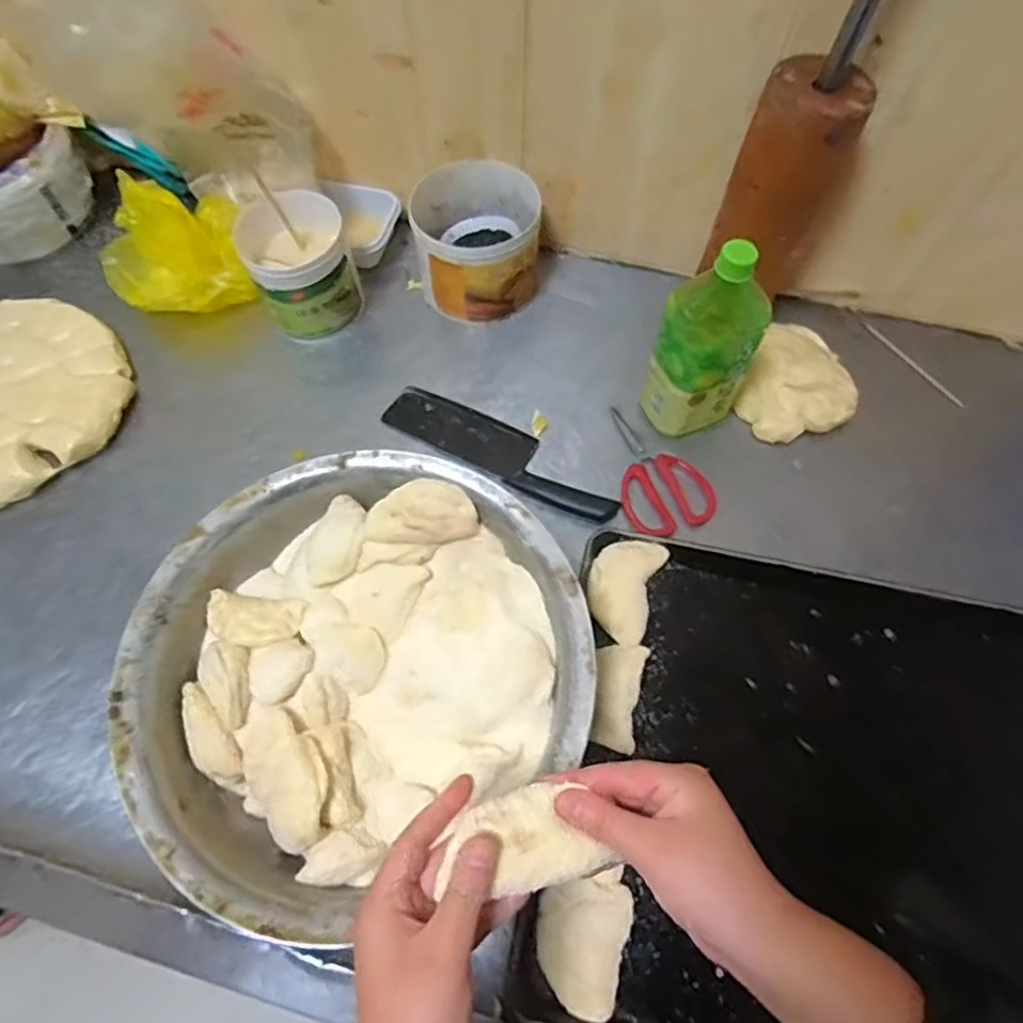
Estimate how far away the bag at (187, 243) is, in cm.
75.5
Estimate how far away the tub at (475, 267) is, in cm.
77.6
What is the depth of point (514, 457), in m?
0.697
